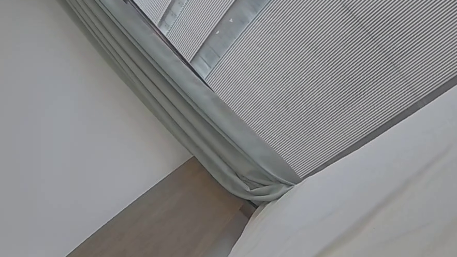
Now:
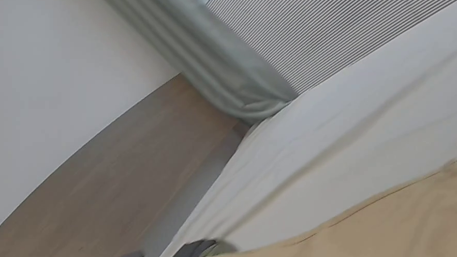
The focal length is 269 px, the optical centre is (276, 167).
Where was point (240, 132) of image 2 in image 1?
[247, 213]
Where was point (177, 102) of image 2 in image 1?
[190, 184]
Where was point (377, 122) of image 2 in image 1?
[369, 223]
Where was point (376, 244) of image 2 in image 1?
out of view
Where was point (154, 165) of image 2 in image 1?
[169, 244]
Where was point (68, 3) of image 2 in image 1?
[91, 83]
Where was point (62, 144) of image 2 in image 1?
[85, 220]
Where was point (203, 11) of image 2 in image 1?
[215, 103]
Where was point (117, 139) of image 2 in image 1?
[136, 218]
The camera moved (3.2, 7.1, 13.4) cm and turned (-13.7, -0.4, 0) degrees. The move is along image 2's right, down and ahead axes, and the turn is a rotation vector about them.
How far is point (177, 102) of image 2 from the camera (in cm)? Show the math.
Match in image 1: (190, 184)
Lens distortion: too large to triangulate
Depth by eye ≈ 122.0 cm
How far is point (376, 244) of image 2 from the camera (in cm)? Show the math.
Match in image 1: out of view, so can't triangulate
Depth by eye ≈ 28.0 cm
